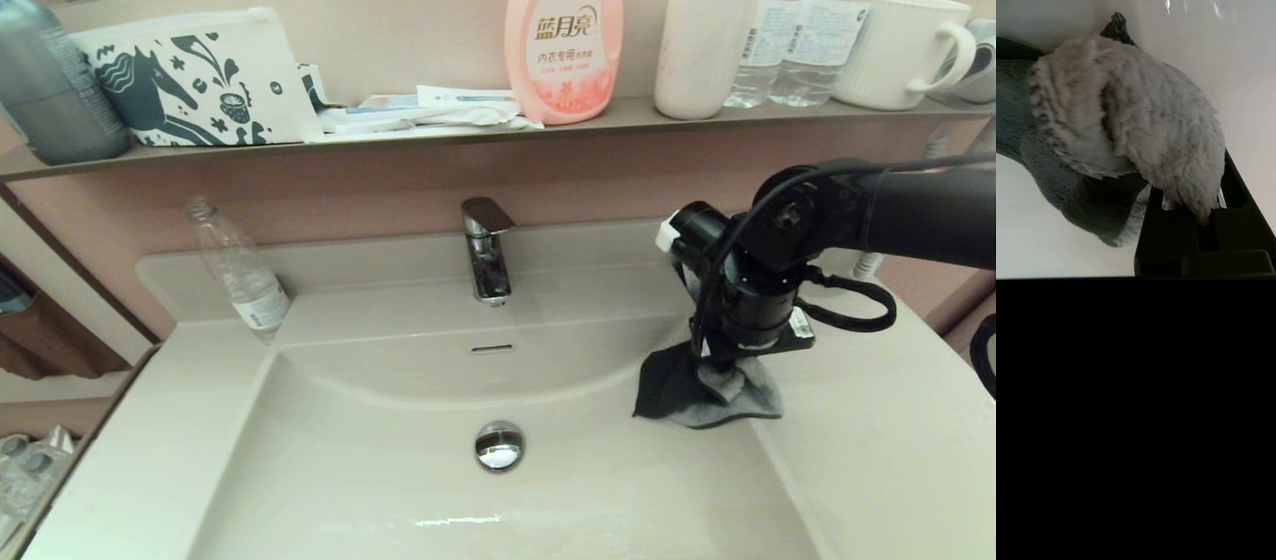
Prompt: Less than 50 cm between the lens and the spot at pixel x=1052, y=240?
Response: yes

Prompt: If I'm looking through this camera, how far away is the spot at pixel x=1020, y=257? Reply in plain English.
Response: 23.3 cm from the camera.

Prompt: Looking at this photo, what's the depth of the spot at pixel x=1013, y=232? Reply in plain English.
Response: That's 22.2 cm.

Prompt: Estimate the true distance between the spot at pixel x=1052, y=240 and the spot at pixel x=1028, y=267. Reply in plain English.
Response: Just about 4.0 cm.

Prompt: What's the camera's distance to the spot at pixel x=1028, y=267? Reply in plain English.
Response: 23.8 cm, roughly.

